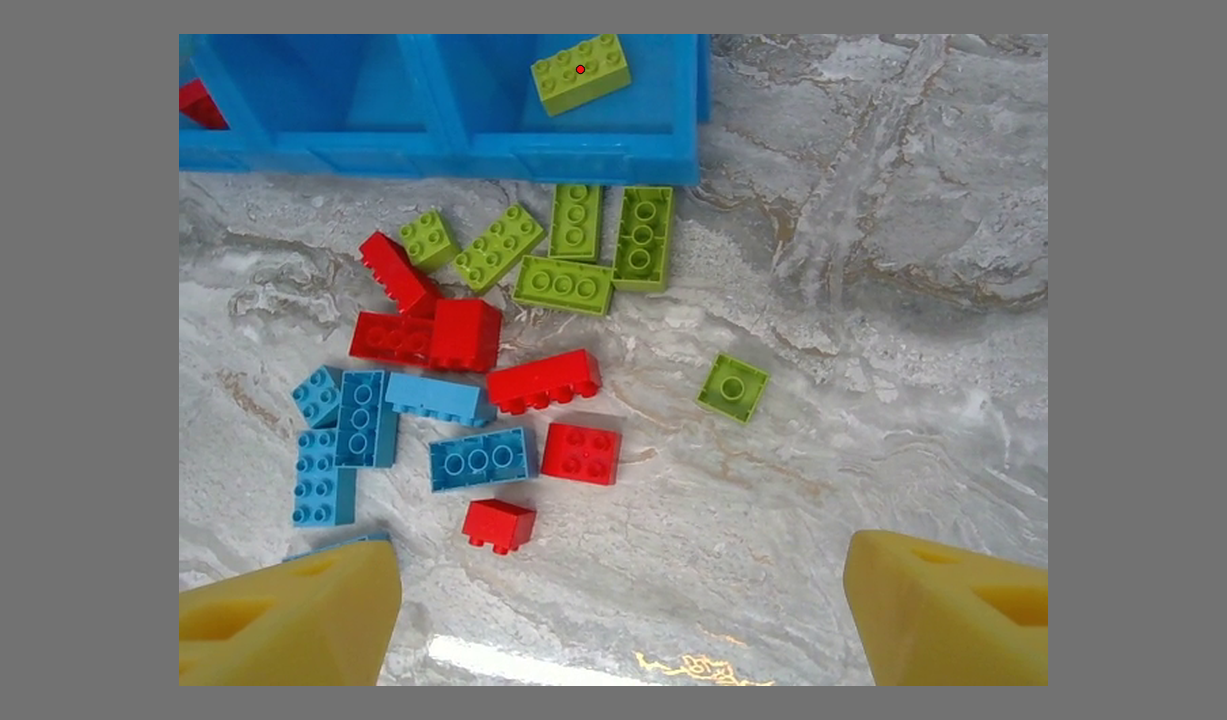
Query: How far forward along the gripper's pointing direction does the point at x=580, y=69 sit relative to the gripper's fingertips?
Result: about 344 millimeters
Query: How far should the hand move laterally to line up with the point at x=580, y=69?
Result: left: 24 millimeters
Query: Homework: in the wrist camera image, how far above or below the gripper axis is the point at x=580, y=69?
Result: up: 98 millimeters
